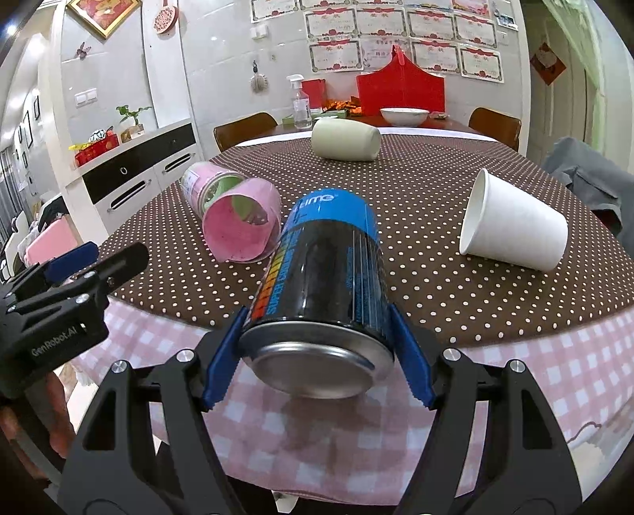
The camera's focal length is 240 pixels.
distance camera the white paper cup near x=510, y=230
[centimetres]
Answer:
13.6
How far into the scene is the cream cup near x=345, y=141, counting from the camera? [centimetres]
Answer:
37.9
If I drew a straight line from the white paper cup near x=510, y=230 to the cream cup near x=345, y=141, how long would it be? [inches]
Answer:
12.1
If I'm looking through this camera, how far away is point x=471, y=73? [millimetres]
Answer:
889
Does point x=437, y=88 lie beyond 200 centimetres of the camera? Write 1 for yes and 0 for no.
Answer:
0
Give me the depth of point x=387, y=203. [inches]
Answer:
10.8
